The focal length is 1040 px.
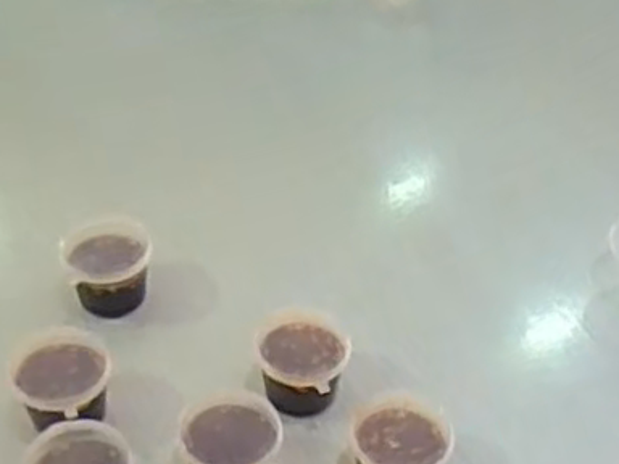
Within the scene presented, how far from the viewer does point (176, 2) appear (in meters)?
0.66

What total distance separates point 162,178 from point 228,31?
6.17 inches

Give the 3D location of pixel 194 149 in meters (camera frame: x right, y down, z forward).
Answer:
(-0.083, -0.059, 0.764)

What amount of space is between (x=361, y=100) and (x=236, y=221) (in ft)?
0.53

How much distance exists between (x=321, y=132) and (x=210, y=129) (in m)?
0.08

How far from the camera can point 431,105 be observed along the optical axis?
725mm

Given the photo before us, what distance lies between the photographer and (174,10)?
26.19 inches

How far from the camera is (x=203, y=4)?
659 mm

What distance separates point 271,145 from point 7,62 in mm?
191

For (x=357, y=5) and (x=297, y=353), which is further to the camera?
(x=357, y=5)

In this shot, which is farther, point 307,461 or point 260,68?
point 260,68

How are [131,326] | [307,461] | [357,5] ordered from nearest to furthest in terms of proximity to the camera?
[307,461] → [131,326] → [357,5]

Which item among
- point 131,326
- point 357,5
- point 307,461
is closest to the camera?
point 307,461

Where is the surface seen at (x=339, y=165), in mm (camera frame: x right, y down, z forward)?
(23, -49, 783)

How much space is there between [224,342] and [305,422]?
0.172 feet

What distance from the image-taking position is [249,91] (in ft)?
2.34

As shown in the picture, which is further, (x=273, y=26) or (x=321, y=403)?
(x=273, y=26)

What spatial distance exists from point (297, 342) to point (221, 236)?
424 mm

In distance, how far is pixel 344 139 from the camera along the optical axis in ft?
2.50

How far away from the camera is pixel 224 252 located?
2.804ft

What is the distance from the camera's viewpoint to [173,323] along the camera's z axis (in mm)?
471

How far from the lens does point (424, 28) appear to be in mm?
660

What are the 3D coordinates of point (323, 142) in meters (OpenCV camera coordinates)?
(0.010, -0.065, 0.770)
